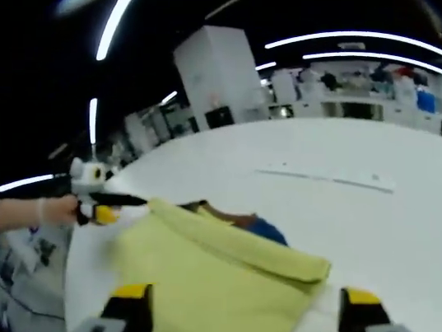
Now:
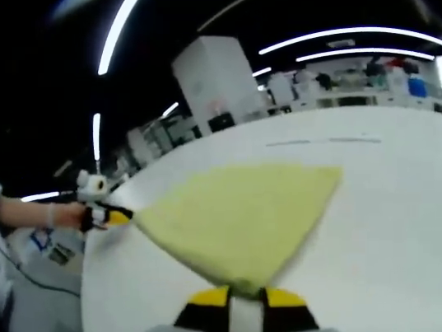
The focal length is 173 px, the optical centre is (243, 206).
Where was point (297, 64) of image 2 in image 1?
[303, 62]
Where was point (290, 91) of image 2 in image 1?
[294, 90]
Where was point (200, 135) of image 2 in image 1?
[196, 128]
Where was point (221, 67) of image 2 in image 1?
[223, 59]
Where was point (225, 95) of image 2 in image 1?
[225, 89]
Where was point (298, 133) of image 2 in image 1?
[295, 156]
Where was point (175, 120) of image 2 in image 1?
[173, 108]
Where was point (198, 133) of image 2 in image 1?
[195, 125]
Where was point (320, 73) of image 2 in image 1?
[326, 73]
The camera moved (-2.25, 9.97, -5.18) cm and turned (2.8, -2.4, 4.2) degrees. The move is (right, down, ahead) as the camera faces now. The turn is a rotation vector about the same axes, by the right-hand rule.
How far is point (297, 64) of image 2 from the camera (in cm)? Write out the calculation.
In image 1: (303, 62)
Lens distortion: too large to triangulate
Depth by eye: about 414.4 cm
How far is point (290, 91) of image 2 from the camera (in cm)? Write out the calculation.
In image 1: (294, 90)
Lens distortion: too large to triangulate
Depth by eye: about 195.3 cm
